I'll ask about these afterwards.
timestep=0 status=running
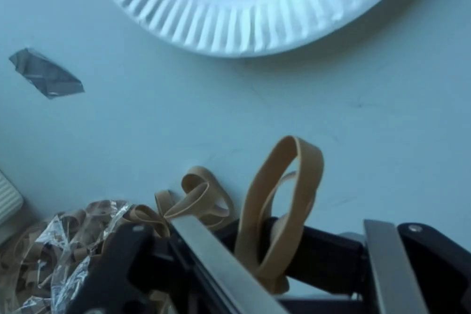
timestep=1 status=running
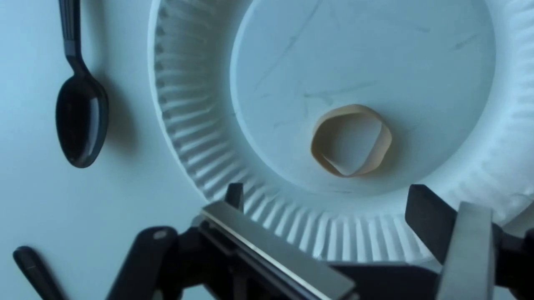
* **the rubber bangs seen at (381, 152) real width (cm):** 4
